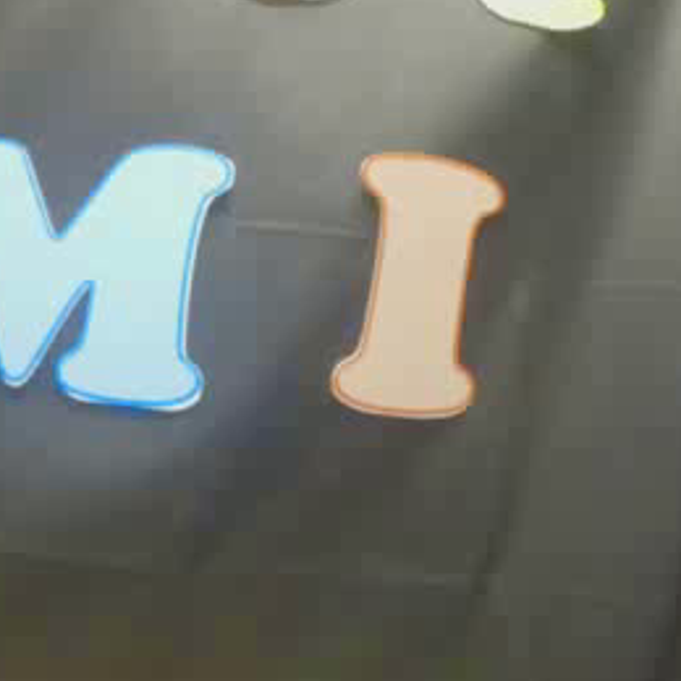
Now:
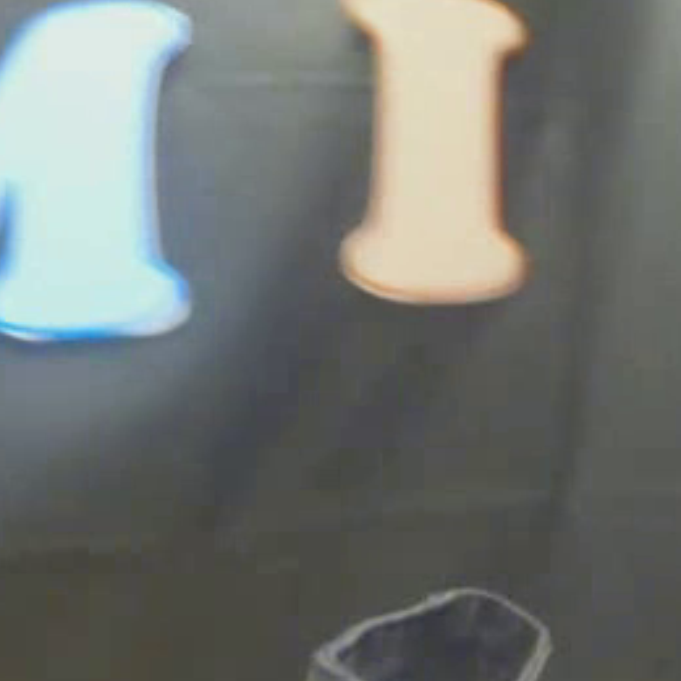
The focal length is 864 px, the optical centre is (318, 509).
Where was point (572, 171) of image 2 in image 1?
[532, 317]
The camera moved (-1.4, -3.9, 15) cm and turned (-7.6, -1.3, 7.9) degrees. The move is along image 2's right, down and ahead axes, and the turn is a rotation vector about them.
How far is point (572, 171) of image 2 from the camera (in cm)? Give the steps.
Match in image 1: (532, 317)
Lens distortion: too large to triangulate
Estimated depth ≈ 70.4 cm
